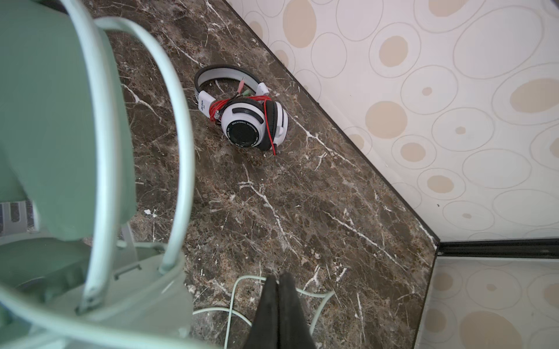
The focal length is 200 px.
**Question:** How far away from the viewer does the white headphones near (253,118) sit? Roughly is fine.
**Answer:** about 38 centimetres

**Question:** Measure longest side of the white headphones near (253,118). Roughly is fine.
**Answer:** about 24 centimetres

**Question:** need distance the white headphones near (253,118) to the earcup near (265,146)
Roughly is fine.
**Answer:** about 6 centimetres

